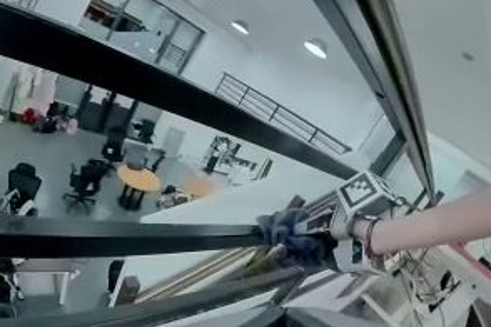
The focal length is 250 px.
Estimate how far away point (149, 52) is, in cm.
692.5
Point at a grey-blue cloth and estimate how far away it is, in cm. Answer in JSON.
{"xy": [304, 252], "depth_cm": 47.1}
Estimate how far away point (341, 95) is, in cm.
640.1
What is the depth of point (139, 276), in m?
2.55
